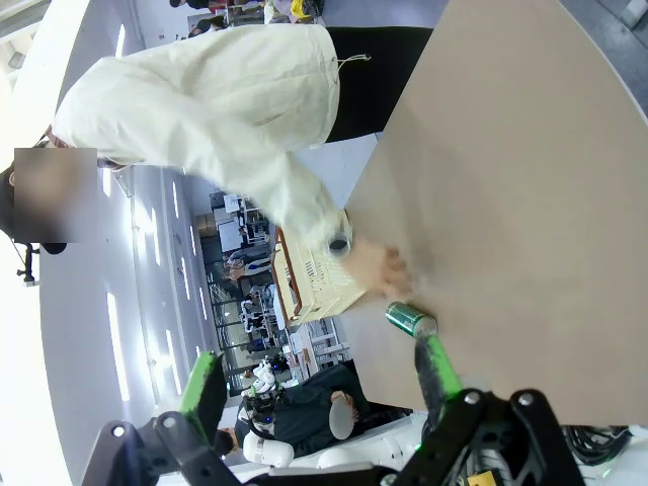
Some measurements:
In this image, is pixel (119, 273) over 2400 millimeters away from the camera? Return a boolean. true
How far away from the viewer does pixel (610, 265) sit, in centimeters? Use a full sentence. In camera coordinates, pixel (610, 265) has a depth of 29.6 centimeters.
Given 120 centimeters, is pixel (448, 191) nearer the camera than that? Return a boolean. true
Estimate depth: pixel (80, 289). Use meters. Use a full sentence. The range from the camera to pixel (80, 289) is 2.594 meters.
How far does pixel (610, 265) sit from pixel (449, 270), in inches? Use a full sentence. distance from pixel (449, 270) to pixel (610, 265) is roughly 12.8 inches
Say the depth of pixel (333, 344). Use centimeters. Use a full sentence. In this image, the depth of pixel (333, 344) is roughly 394.2 centimeters.
